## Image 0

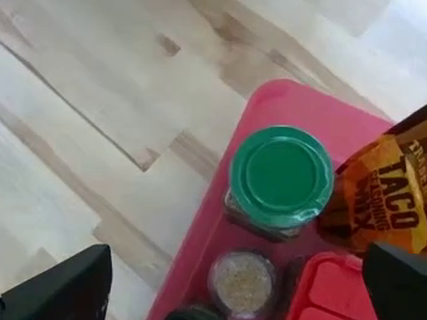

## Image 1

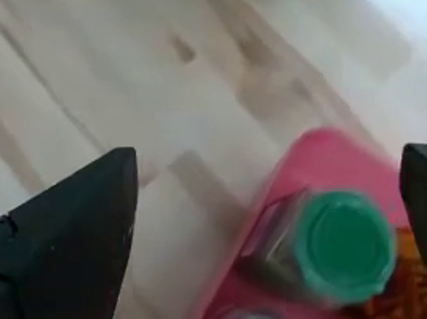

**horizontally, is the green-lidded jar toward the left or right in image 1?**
right

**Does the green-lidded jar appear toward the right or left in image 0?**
right

